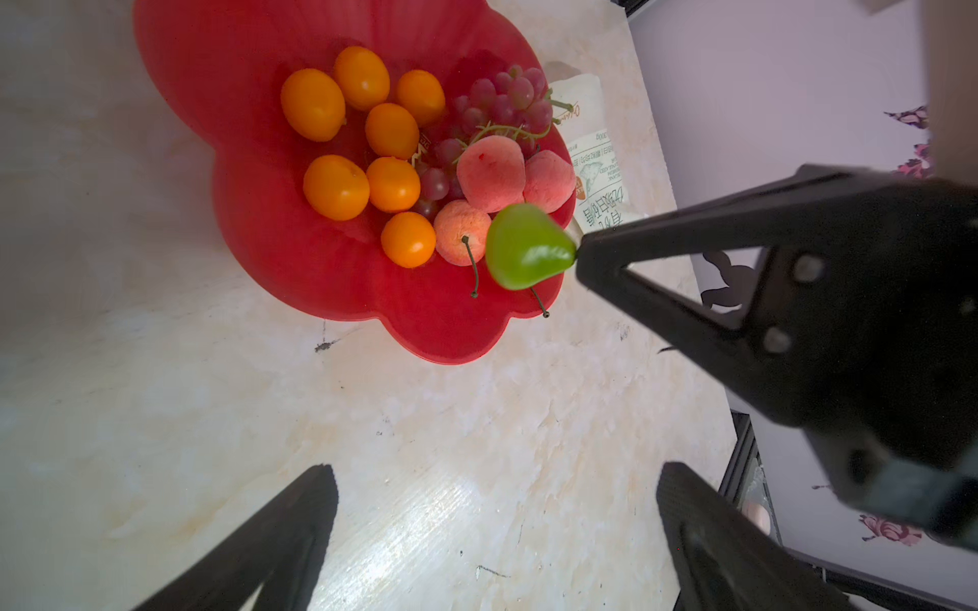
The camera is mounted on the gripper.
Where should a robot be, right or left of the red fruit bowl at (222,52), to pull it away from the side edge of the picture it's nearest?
right
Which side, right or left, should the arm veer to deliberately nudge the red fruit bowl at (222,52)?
left
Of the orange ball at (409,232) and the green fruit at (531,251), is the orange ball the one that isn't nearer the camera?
yes
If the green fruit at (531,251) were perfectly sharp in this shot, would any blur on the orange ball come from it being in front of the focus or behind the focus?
behind the focus
